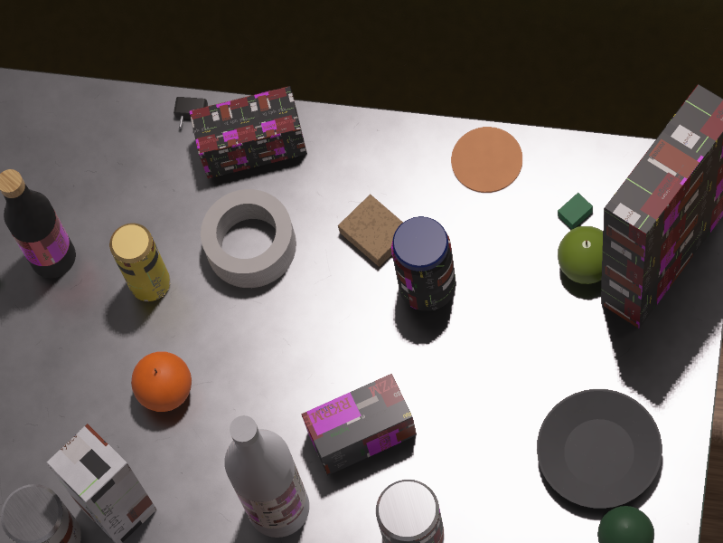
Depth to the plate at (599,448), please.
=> Seen from the camera, the plate at (599,448) lies at a depth of 8.5 ft.
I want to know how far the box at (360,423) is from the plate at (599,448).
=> The 3D distance between the box at (360,423) and the plate at (599,448) comes to 1.0 ft.
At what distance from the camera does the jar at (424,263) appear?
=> The estimated depth of the jar at (424,263) from the camera is 8.4 ft.
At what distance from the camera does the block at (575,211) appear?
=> As far as I can tell, the block at (575,211) is 8.8 ft from the camera.
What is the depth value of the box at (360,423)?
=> Seen from the camera, the box at (360,423) lies at a depth of 8.4 ft.
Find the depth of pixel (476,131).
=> The z-distance from the camera to pixel (476,131) is 9.1 ft.
